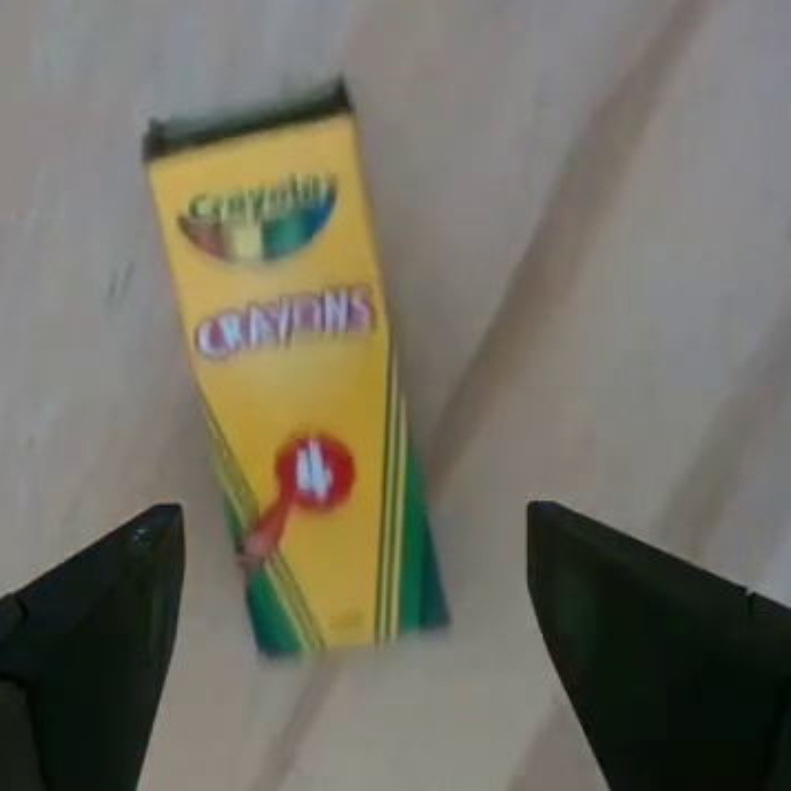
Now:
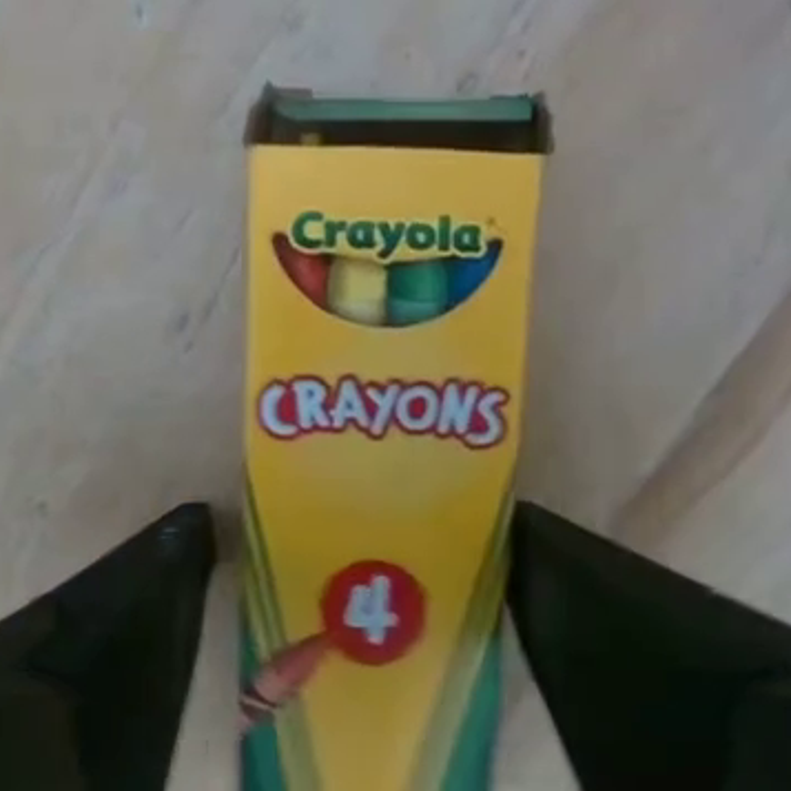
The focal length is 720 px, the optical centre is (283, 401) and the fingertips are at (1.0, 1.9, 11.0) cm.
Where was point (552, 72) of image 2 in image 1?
[346, 58]
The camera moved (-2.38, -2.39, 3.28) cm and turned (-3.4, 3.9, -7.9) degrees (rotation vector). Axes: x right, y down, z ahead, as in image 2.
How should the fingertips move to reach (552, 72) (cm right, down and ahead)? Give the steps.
In image 1: (346, 58)
Lens distortion: small
With the camera's turn undone = (346, 58) rotated by (3.4, -3.9, 7.9) degrees = (349, 15)
Disparity in x = 349 - 552 = -203 px
Pixels from centre = 349 - 283 = 66 px
Depth = (focal length * move right - pixels from centre * move ahead) / disparity = (720 * (-2.38) - 66 * 3.28) / (-203) = (-1713.6 - 216.48) / (-203) = -1930.08 / (-203) = 9.5 cm
Right of the camera = (x - centre x) * depth / focal length = (552 - 283) * 9.5 / 720 = 3.5 cm
Down from the camera = (y - centre y) * depth / focal length = (72 - 401) * 9.5 / 720 = -4.3 cm
From the fingertips = (right, down, depth) - fingertips = (3.5, -4.3, 9.5) - (1.0, 1.9, 11.0) = (2.5, -6.2, -1.5) cm
Between the fingers? no
